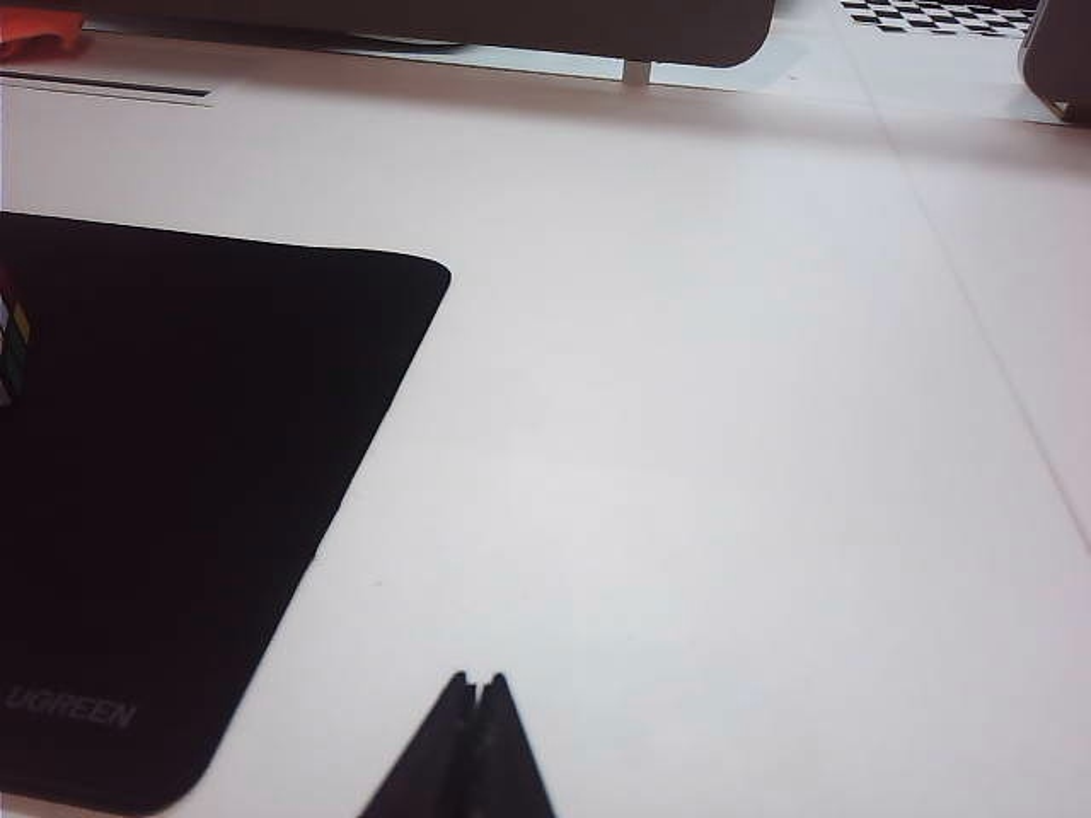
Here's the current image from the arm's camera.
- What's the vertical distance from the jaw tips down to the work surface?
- The drop is 0.12 metres.
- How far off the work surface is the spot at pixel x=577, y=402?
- It's 0.00 metres up.
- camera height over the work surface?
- It's 0.21 metres up.
